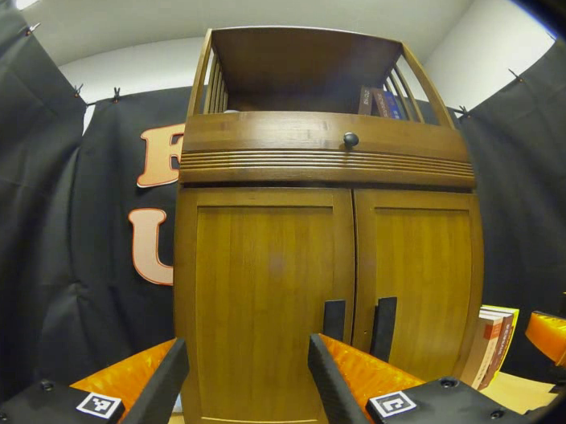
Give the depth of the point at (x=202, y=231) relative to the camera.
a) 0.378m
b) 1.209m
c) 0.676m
a) 0.378m
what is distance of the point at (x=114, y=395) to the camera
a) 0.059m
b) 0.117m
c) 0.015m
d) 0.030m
a) 0.059m
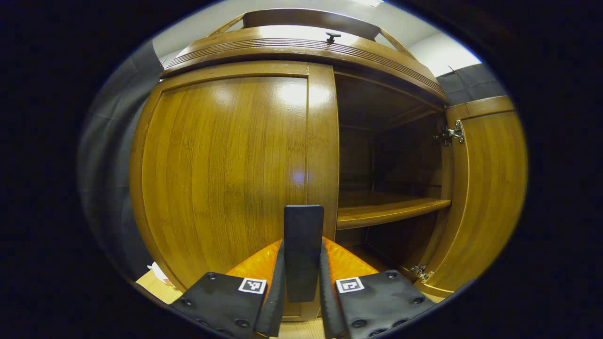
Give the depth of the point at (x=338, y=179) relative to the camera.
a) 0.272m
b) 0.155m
b) 0.155m
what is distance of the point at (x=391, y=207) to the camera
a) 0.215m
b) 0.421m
a) 0.215m
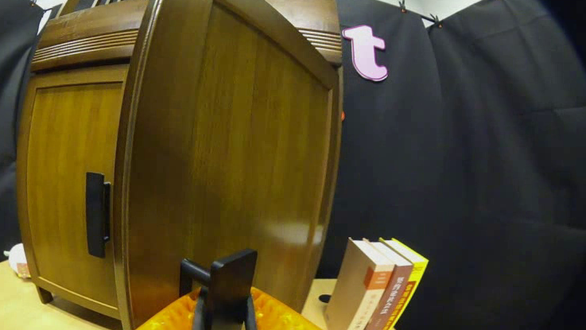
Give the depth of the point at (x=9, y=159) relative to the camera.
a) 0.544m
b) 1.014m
a) 0.544m
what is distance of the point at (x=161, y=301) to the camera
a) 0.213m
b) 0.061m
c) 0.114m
c) 0.114m
